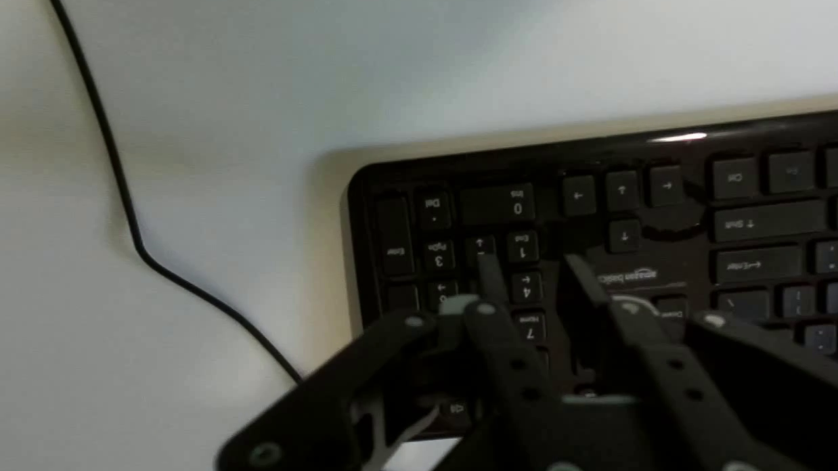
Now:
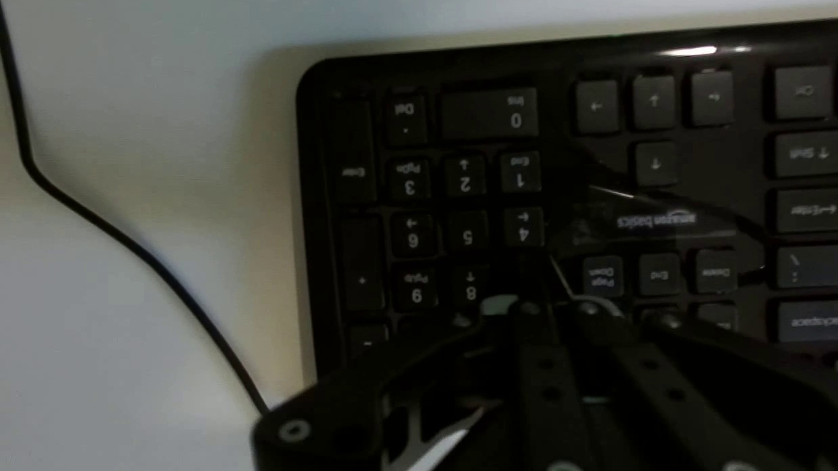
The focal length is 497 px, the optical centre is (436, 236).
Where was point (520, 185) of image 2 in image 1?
[522, 256]
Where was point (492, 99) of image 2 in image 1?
[499, 193]
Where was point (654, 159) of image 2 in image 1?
[623, 232]
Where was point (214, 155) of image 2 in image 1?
[283, 235]
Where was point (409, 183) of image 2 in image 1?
[438, 257]
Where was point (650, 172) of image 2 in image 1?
[620, 242]
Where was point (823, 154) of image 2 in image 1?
[750, 224]
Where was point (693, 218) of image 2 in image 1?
[654, 274]
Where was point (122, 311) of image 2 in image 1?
[217, 355]
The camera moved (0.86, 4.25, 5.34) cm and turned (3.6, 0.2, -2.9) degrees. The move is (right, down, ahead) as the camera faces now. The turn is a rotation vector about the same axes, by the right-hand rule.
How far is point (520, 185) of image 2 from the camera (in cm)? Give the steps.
Match in image 1: (522, 256)
Lens distortion: small
Corrected for the turn = (522, 256) rotated by (-3.6, -0.2, 2.9) degrees = (519, 292)
Disparity in y = 292 - 185 = 107 px
Pixels from centre = 292 - 236 = 56 px
Depth = (focal length * move down - pixels from centre * move ahead) / disparity = (497 * 4.25 - 56 * 5.34) / 107 = (2112.25 - 299.04) / 107 = 1813.21 / 107 = 16.9 cm
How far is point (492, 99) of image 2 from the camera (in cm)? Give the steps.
Match in image 1: (499, 193)
Lens distortion: small
Corrected for the turn = (499, 193) rotated by (-3.6, -0.2, 2.9) degrees = (498, 228)
Disparity in y = 228 - 99 = 129 px
Pixels from centre = 228 - 236 = -8 px
Depth = (focal length * move down - pixels from centre * move ahead) / disparity = (497 * 4.25 - (-8) * 5.34) / 129 = (2112.25 - (-42.72)) / 129 = 2154.97 / 129 = 16.7 cm
